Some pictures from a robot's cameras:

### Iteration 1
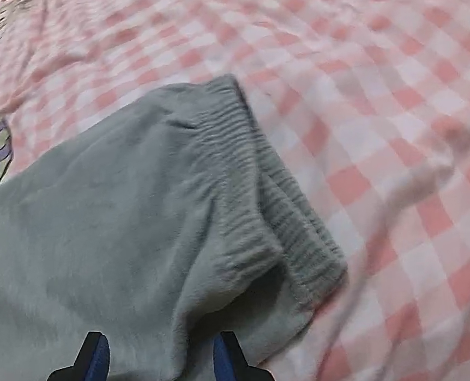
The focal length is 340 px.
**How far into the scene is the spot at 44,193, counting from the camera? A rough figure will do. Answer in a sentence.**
The z-distance from the camera to the spot at 44,193 is 7 inches.


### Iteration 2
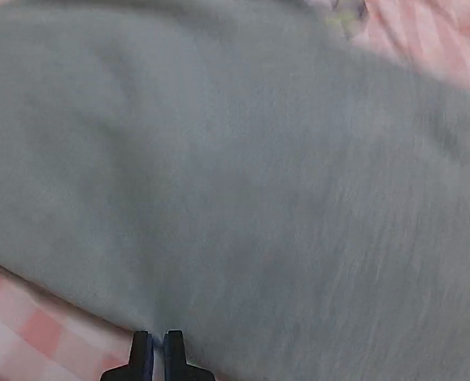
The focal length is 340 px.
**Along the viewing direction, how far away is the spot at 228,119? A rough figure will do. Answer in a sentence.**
From the lens, the spot at 228,119 is about 6 inches away.

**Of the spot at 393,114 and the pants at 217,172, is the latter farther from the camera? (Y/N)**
N

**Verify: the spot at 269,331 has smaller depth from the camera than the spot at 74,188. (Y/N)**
Y

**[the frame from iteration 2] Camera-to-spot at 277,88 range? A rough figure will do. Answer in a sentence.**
Relative to the camera, the spot at 277,88 sits at a depth of 6 inches.

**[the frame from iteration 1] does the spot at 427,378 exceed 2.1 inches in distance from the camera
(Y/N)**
Y

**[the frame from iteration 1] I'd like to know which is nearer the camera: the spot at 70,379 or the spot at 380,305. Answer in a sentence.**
In the depth comparison of the spot at 70,379 and the spot at 380,305, the closer one is the spot at 70,379.

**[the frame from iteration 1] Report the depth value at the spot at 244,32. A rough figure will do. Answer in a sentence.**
Relative to the camera, the spot at 244,32 sits at a depth of 10 inches.

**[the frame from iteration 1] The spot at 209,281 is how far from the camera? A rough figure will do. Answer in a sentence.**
The spot at 209,281 sits 5 inches from the camera.

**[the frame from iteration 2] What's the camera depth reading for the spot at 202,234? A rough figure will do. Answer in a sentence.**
Seen from the camera, the spot at 202,234 lies at a depth of 5 inches.

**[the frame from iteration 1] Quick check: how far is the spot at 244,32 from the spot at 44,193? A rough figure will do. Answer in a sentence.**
A straight line from the spot at 244,32 to the spot at 44,193 would be 7 inches long.

